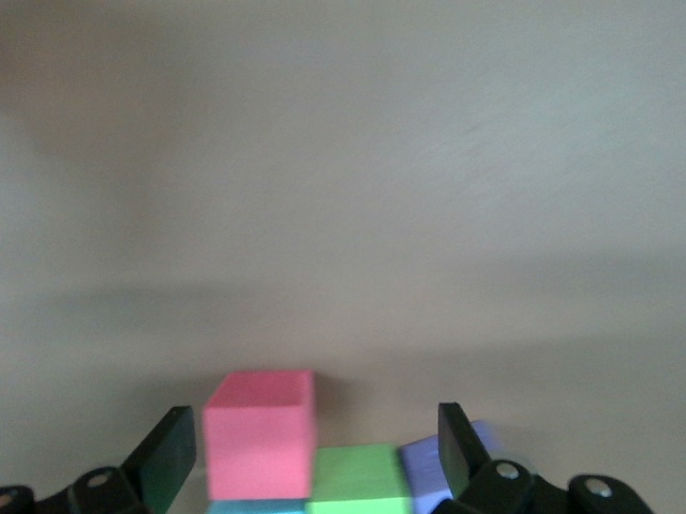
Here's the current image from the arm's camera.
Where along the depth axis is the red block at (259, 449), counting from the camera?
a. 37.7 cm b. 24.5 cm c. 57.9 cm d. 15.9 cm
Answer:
b
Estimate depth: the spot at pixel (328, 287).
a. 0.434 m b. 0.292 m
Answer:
b
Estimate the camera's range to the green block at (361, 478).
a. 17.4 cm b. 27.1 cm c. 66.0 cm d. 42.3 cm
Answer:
b
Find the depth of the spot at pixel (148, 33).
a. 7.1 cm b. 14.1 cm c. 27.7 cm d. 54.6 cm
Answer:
c
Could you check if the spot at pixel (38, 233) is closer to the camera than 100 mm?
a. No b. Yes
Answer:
a
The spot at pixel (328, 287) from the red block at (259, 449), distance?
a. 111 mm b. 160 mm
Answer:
a
